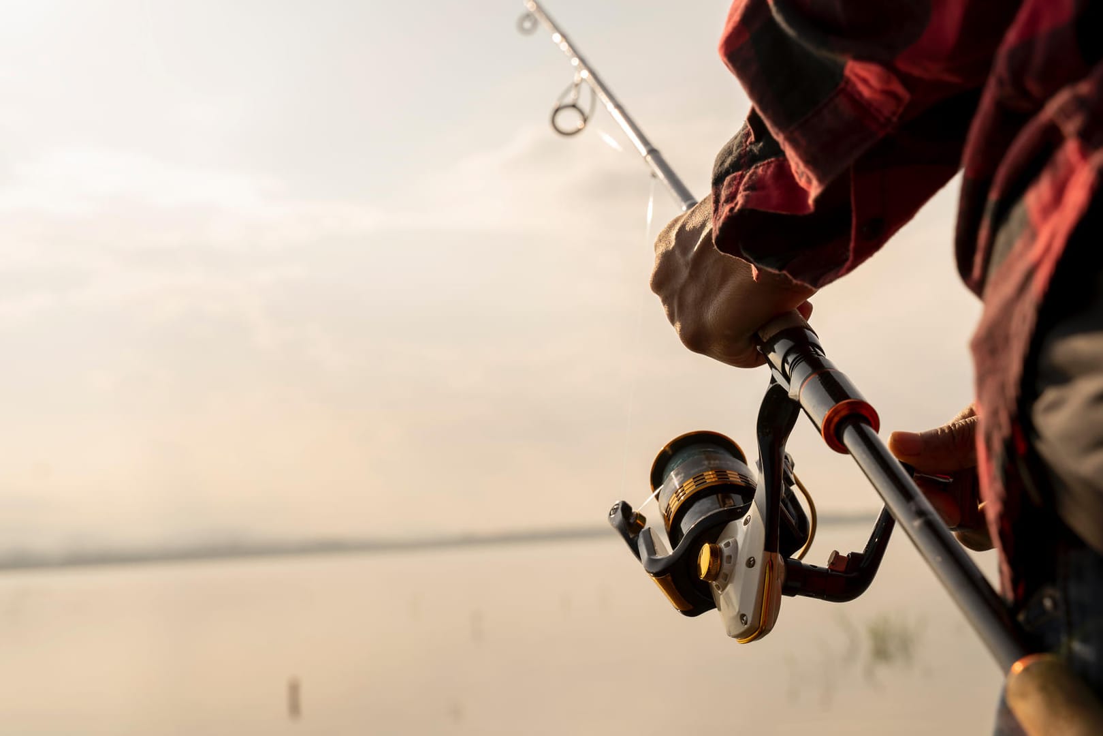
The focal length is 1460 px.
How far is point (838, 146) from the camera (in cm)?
49.4
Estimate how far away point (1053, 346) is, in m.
0.421
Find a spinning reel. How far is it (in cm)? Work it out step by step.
Pixel: (748, 512)
Edge pixels: (693, 614), (830, 364)
Span in pixels = √((830 - 693)² + (614 - 364)²) = 285 px
Physical span ≈ 14.0 cm
Distance from the camera = focal length · physical span / span in pixels = 1460 · 14.0 / 285 = 71.7 cm
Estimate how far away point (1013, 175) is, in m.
0.436
